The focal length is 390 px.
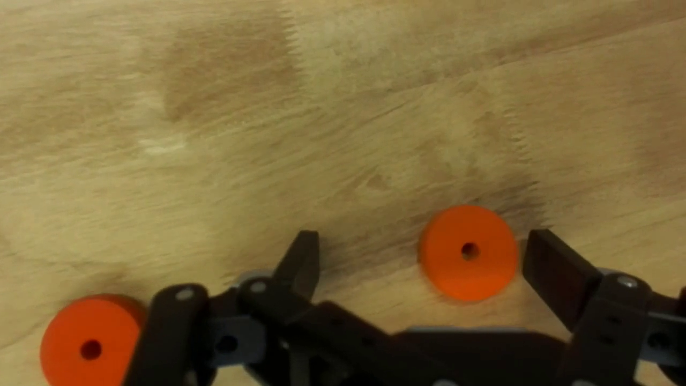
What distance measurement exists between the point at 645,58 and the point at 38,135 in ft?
0.841

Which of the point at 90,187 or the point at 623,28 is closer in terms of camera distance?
the point at 90,187

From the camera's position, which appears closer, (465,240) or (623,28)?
(465,240)

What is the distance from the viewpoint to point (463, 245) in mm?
156

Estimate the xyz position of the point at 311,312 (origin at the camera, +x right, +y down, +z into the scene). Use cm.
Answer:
(-0.8, 2.8, 9.3)

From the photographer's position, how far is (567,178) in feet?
0.545

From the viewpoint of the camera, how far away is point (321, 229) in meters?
0.158

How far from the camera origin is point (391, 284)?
0.516 ft

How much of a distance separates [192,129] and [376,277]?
0.095 m

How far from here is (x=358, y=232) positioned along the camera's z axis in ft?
0.520

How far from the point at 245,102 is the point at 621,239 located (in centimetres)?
16.7

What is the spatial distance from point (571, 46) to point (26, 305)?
245mm

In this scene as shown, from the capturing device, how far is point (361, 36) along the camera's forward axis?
16.7 centimetres

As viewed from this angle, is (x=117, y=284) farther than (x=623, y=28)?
No

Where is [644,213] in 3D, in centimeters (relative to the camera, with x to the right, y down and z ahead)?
(12.7, 0.8, 16.7)

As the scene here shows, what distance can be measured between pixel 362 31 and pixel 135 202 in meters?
0.116

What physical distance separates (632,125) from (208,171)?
18.1 centimetres

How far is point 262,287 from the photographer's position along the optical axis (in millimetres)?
112

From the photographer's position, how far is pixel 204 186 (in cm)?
15.6

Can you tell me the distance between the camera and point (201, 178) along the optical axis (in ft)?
0.514

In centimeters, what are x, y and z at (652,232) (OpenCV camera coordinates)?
(13.0, 1.6, 16.6)
